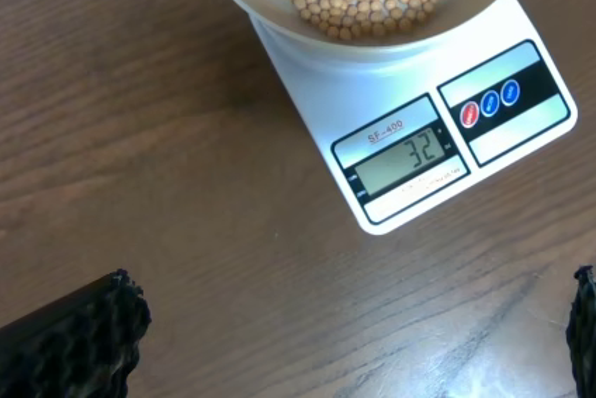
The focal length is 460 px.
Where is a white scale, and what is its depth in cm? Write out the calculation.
Location: (423, 123)
Edge pixels: (309, 131), (526, 16)
Apparent size = sqrt((526 - 309)^2 + (131 - 16)^2) = 246 px
Physical size ≈ 15.1 cm
Depth = focal length * physical size / apparent size = 460 * 15.1 / 246 = 28.2 cm
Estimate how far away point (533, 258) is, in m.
0.281
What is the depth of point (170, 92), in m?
0.296
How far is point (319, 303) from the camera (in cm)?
27.6
